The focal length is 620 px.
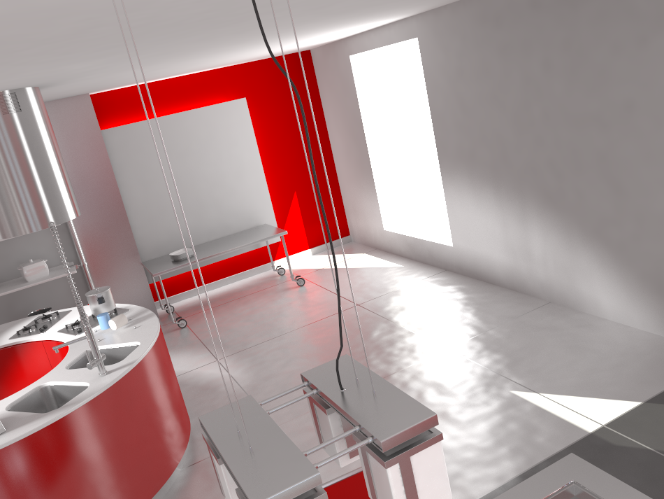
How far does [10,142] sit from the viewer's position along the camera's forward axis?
415cm

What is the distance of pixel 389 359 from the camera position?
4.96 metres

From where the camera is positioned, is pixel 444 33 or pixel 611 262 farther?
pixel 444 33

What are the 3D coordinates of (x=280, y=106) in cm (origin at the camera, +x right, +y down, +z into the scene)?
(-65, -182, 787)

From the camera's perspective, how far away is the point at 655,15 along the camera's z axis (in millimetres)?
3712

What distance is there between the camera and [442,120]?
590 cm

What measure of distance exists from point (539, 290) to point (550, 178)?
1.07 metres

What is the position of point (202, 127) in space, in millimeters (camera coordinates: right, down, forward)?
(-1505, -1412, 7190)

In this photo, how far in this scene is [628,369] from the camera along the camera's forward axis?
13.4 feet

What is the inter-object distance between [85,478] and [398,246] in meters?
4.80

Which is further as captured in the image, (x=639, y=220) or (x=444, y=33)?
(x=444, y=33)

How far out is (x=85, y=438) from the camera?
333 cm

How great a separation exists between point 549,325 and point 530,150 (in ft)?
4.62

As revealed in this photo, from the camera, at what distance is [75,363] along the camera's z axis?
3957mm

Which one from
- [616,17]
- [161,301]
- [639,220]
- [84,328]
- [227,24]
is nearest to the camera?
[227,24]

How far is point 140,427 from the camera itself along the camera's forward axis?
3.66m

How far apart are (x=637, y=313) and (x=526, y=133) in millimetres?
1614

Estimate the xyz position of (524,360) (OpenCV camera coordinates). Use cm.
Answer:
(139, 80, 449)

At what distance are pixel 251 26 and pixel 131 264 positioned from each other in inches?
163

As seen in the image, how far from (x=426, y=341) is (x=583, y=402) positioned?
1.50 m

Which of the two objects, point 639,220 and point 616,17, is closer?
point 616,17

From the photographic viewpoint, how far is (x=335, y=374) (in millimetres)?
1128

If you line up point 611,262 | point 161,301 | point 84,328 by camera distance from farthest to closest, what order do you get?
point 161,301 > point 611,262 > point 84,328
